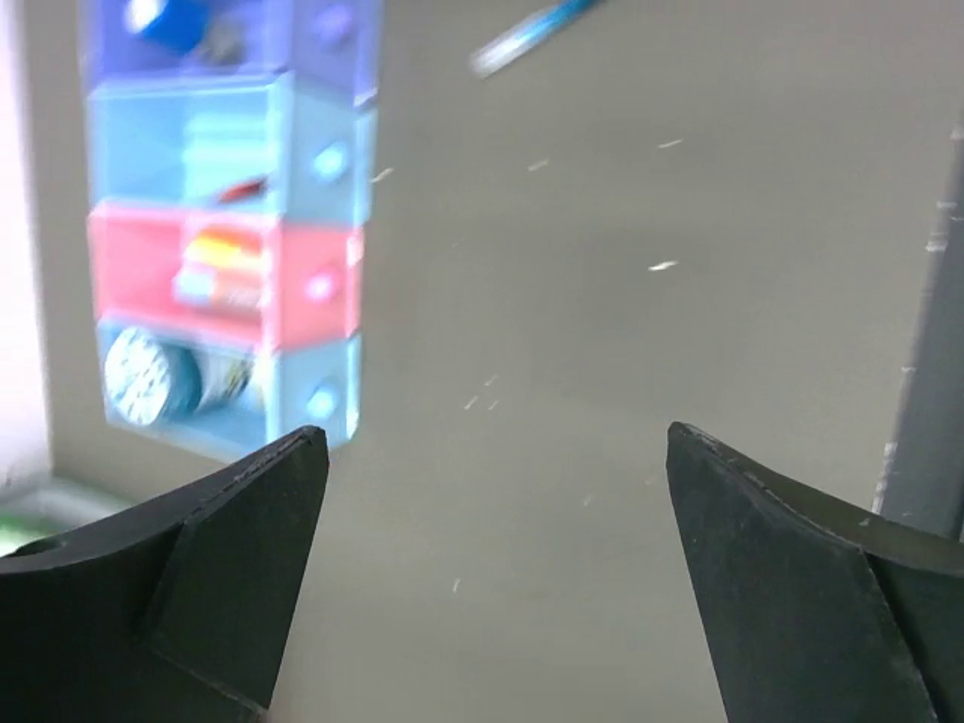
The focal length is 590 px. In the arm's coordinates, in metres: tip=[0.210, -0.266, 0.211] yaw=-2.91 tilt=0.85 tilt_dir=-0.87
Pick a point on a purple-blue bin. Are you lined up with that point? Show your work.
Purple-blue bin: pixel (336, 38)
Spot straight below the gripper: (659, 355)
Gap right in the picture: about -0.179 m
Gap up in the picture: about 0.180 m
Picture right, in the arm's axes = (cos(yaw), sin(yaw)) = (cos(-2.91), sin(-2.91)) = (-0.973, -0.230)
Picture up, in the arm's axes = (-sin(yaw), cos(yaw)) = (0.230, -0.973)
Move = gap right * picture right + gap up * picture up = -0.179 * (-0.973, -0.230) + 0.180 * (0.230, -0.973) = (0.216, -0.134) m
Target = tip + move = (0.210, -0.266) + (0.216, -0.134) = (0.426, -0.400) m
Distance to move = sqrt(0.216^2 + (-0.134)^2) = 0.254 m
Lined up (within 0.02 m)? 0.254 >= 0.02, so no
